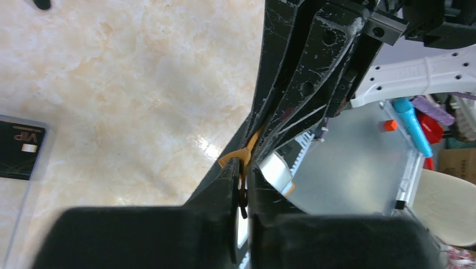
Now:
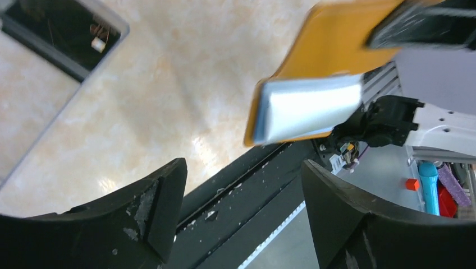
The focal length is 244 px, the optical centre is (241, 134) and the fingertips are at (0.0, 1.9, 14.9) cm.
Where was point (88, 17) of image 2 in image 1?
[10, 129]
